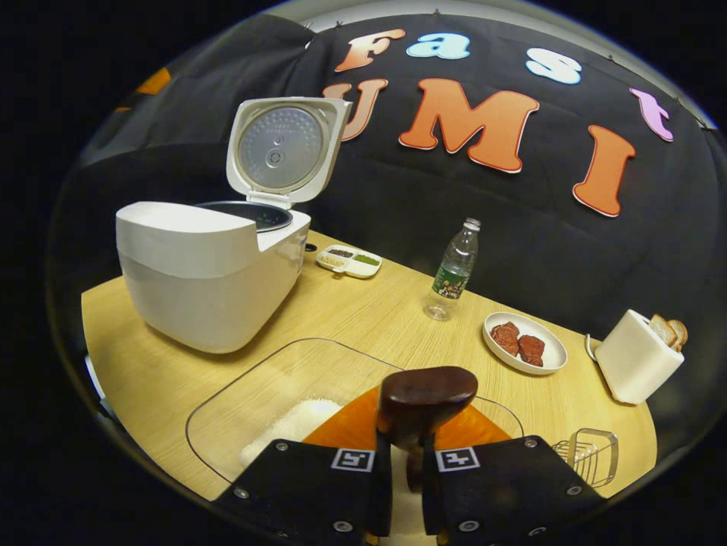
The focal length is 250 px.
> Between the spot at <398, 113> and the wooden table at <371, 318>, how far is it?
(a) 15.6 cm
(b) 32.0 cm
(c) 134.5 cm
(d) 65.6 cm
d
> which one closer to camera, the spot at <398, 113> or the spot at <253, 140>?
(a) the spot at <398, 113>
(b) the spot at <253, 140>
b
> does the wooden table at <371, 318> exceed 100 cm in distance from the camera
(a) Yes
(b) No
b
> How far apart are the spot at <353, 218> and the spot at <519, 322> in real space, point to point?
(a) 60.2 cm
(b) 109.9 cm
a
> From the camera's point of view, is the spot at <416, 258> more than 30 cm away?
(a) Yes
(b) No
a
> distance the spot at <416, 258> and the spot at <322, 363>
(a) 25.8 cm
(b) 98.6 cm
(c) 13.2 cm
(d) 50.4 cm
d
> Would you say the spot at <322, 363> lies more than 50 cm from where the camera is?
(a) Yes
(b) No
b
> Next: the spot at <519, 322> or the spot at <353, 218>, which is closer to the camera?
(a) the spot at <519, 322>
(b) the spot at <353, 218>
a
